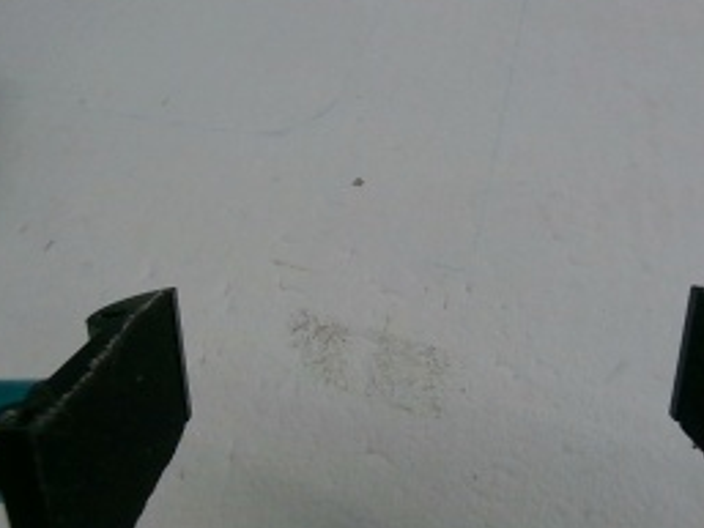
Does the camera see pixel (204, 474) from a shorter distance than pixel (461, 36)?
yes
Find which of pixel (162, 510) and pixel (89, 392) lies farther from the camera. Answer in a sentence.
Measured from the camera, the farther of pixel (162, 510) and pixel (89, 392) is pixel (162, 510).
Please report how much more distance separates the camera from pixel (250, 179) than from pixel (554, 321). No need to be exact. Answer in a sentence.
From the camera, pixel (250, 179) is more distant than pixel (554, 321) by 2 inches.
Find the distance between pixel (135, 291) and the camera. No need to be exact. Answer in a sentence.
From the lens, pixel (135, 291) is about 8 inches away.
